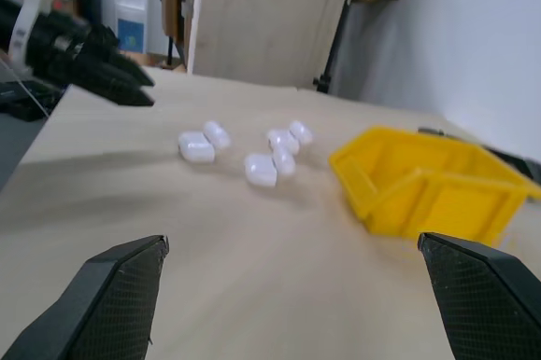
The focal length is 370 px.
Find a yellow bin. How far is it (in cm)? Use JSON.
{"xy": [411, 185], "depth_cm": 32.7}
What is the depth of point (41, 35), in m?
0.294
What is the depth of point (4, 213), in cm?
28.4
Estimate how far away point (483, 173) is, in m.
0.441
